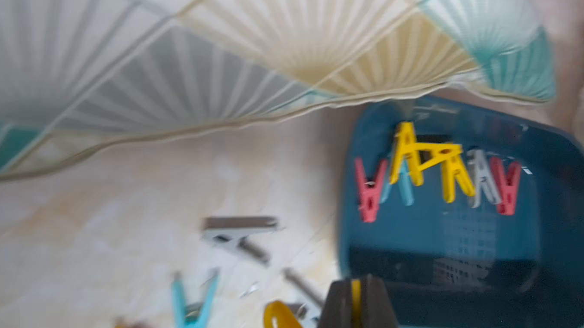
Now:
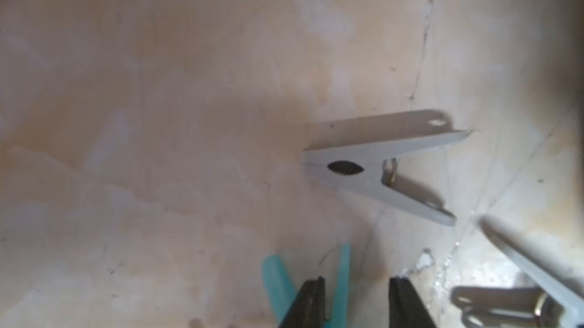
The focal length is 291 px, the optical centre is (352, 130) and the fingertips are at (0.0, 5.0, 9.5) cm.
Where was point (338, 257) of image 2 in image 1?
[211, 283]
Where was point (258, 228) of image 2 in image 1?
[172, 266]
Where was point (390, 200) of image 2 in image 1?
[241, 256]
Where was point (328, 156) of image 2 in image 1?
[215, 232]
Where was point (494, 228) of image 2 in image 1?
[290, 273]
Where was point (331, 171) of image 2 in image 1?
[215, 240]
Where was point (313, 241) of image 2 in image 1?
[199, 275]
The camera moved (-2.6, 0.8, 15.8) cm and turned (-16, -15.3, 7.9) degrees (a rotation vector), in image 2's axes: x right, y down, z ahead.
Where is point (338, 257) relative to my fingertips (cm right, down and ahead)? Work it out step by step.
Match in image 1: (211, 283)
Lens distortion: small, but non-square pixels can throw off triangulation
Estimated depth: about 10.7 cm
Right of the camera: about -0.5 cm
Down from the camera: about 4.4 cm
From the fingertips = (right, down, depth) - fingertips = (-0.5, 4.4, 10.7) - (0.0, 5.0, 9.5) = (-0.5, -0.6, 1.2) cm
Would closing now pinch that exact spot? maybe
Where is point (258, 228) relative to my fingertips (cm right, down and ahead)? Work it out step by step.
Match in image 1: (172, 266)
Lens distortion: small, but non-square pixels can throw off triangulation
Estimated depth: about 10.7 cm
Right of the camera: about -3.5 cm
Down from the camera: about 3.4 cm
From the fingertips = (right, down, depth) - fingertips = (-3.5, 3.4, 10.7) - (0.0, 5.0, 9.5) = (-3.5, -1.6, 1.2) cm
Would closing now pinch that exact spot? no
